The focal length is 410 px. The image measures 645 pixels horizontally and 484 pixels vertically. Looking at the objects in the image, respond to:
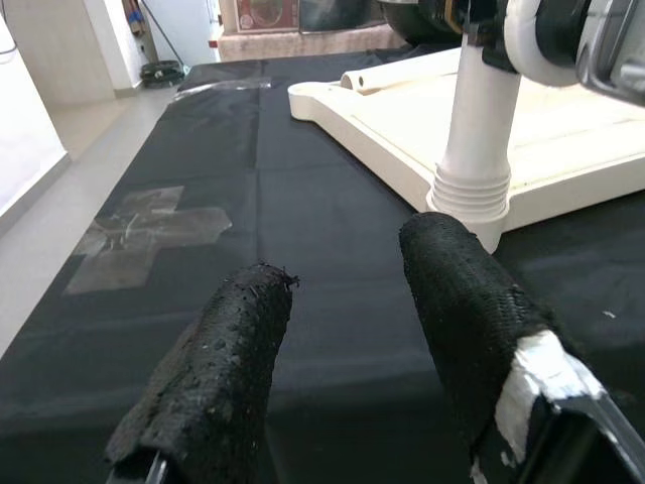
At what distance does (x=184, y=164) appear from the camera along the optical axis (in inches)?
17.74

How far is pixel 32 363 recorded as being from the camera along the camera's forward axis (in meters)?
0.237

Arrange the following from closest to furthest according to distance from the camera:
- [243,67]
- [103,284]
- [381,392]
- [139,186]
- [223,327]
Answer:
1. [223,327]
2. [381,392]
3. [103,284]
4. [139,186]
5. [243,67]

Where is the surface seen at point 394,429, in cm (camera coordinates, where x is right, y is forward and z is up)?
(4.1, 20.7, -9.3)

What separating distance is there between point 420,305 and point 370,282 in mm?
184

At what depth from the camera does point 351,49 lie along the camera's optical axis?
1167mm

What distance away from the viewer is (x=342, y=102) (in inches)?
18.78

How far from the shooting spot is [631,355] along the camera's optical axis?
0.217 m

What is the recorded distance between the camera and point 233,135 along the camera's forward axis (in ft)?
1.685

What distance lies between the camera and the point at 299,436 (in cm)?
20.5

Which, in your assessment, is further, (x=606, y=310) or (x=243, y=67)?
(x=243, y=67)

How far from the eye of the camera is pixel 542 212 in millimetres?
306

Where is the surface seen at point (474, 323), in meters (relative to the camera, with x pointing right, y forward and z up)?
(0.026, 0.067, -0.013)

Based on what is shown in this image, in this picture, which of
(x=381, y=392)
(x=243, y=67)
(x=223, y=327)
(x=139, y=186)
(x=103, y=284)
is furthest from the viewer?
(x=243, y=67)

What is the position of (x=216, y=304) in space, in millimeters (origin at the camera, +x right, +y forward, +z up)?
(-19, 77, -11)

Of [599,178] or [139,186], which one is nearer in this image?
[599,178]

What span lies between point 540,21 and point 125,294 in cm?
28.2

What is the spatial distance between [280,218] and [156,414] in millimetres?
297

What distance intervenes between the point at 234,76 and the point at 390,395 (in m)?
0.703

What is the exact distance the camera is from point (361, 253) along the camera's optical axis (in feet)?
0.992

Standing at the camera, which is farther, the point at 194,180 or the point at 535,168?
the point at 194,180

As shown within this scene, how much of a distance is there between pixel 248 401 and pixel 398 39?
1216 millimetres

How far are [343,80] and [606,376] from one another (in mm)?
435
